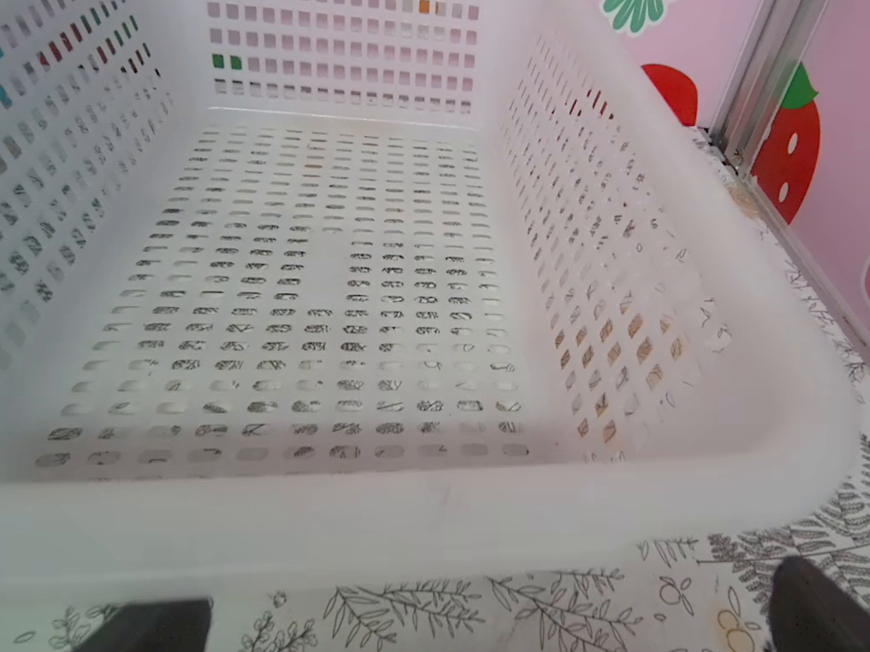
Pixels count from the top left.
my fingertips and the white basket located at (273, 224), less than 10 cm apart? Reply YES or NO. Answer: NO
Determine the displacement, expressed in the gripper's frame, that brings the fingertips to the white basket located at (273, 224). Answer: 10.8 cm left, 2.9 cm down, 21.3 cm forward
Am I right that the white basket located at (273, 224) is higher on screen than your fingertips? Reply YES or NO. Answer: YES
